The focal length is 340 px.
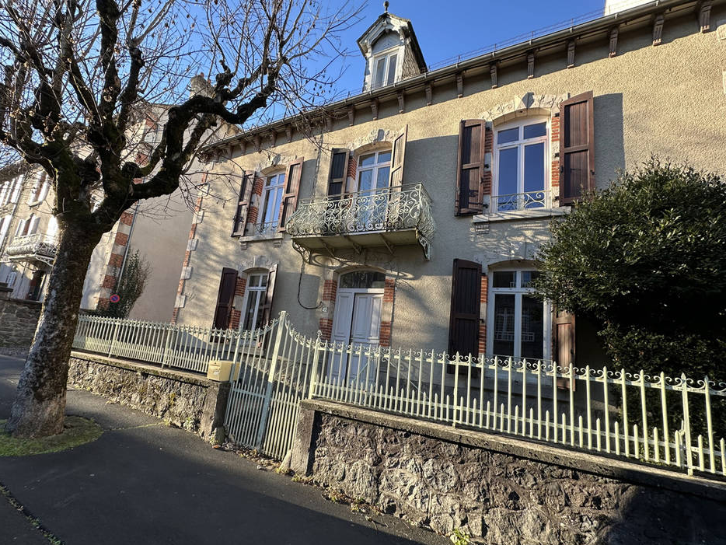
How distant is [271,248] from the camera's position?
9.65 m

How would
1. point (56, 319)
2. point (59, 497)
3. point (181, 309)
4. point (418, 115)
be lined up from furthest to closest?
1. point (181, 309)
2. point (418, 115)
3. point (56, 319)
4. point (59, 497)

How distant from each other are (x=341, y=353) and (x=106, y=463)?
3.08m

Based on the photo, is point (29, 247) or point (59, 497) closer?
point (59, 497)

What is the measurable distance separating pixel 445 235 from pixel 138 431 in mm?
6530

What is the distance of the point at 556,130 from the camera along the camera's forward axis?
7132 millimetres

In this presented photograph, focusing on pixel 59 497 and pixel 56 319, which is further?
pixel 56 319

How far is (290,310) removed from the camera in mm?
8784

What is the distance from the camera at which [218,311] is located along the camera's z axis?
31.8 feet

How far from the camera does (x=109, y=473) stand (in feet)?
12.0

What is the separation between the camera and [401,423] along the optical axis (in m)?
3.85

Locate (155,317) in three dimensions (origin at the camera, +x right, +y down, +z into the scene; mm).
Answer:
(-8317, 1817, 13426)

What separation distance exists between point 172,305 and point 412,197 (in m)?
11.8

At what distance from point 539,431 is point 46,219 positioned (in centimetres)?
2313

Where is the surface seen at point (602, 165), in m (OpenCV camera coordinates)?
(4.36, -1.95, 6.57)

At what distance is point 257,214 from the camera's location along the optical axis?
10620 mm

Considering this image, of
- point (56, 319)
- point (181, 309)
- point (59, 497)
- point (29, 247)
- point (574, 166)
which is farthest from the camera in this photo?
point (29, 247)

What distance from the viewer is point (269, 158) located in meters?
10.7

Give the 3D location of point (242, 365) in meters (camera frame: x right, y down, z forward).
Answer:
(-2.02, 1.54, 5.59)

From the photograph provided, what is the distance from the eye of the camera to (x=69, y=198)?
4.62 m

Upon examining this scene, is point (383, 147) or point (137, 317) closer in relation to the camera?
point (383, 147)

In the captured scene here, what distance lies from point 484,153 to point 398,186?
1953mm

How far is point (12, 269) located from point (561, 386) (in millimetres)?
23545
